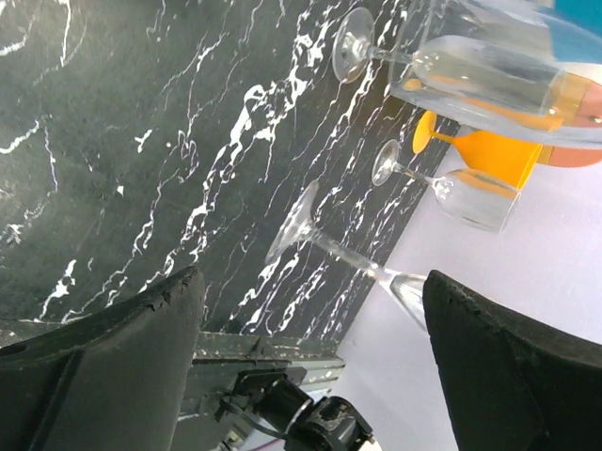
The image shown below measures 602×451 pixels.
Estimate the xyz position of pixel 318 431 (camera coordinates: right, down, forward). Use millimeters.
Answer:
(22, 255, 497)

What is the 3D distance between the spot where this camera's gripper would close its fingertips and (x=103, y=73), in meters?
0.167

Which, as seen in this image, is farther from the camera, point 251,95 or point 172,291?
point 251,95

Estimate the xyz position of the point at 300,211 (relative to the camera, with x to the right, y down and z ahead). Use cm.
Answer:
(0.0, -1.5, 45.0)

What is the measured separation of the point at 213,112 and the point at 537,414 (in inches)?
10.72

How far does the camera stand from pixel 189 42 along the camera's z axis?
255 mm

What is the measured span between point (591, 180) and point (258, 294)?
0.676 m

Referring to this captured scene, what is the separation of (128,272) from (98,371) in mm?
234

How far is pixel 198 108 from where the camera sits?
28.2 centimetres

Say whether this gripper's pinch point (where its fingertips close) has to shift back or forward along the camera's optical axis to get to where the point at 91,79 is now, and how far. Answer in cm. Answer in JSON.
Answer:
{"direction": "forward", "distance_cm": 7.1}

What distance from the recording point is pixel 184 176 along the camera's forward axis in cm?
29.9

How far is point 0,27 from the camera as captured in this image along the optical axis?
18.2cm

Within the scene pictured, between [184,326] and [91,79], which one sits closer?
[184,326]

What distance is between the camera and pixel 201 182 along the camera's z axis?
315 mm

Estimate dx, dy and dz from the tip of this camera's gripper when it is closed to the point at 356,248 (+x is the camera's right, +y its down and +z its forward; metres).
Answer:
(0.081, 0.016, 0.474)

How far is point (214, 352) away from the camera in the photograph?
0.443 m

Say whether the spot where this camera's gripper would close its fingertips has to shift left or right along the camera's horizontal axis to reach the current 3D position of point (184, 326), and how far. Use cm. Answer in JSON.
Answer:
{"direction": "left", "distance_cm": 4.0}

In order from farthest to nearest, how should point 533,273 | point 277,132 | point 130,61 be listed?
point 533,273
point 277,132
point 130,61

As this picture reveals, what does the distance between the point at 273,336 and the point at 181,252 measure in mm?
245

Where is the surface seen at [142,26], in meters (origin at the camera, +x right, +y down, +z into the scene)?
(-0.088, -0.110, 0.229)

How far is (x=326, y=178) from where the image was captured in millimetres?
461

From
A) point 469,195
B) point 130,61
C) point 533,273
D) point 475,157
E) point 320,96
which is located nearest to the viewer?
point 130,61

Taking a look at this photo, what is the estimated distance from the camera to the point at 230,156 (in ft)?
1.073

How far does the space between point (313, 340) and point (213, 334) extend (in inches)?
10.51

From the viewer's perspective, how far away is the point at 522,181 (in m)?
0.580

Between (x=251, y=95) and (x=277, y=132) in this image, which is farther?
(x=277, y=132)
